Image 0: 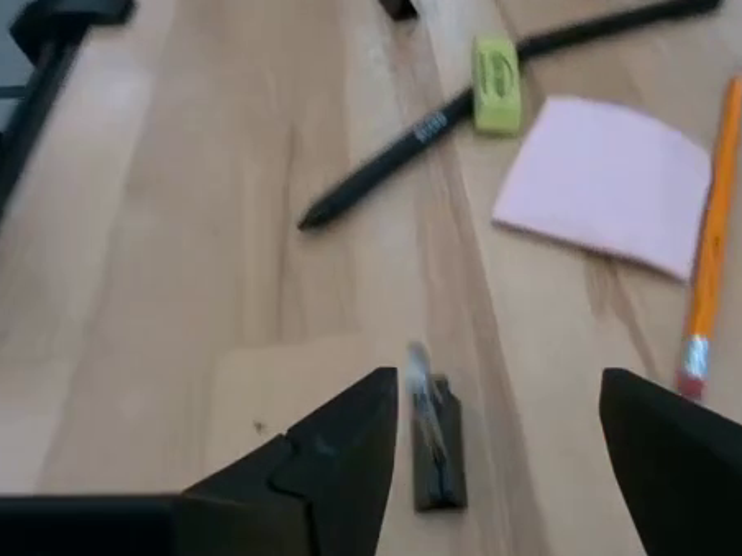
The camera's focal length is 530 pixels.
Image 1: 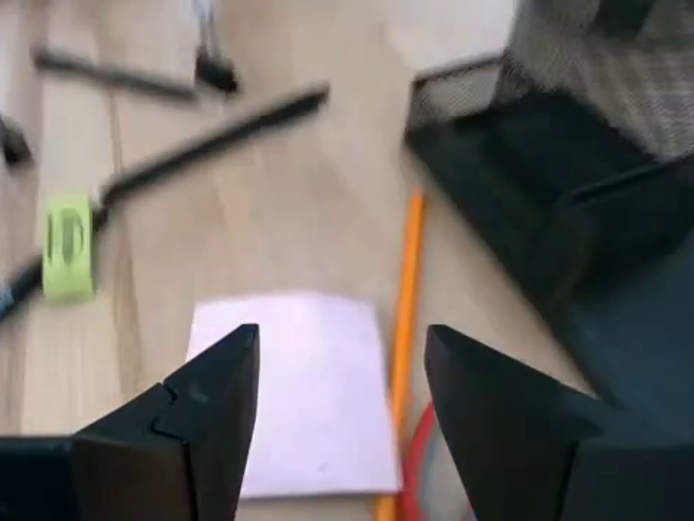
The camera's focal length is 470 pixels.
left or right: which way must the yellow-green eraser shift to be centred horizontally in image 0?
left
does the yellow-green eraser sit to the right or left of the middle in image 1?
left
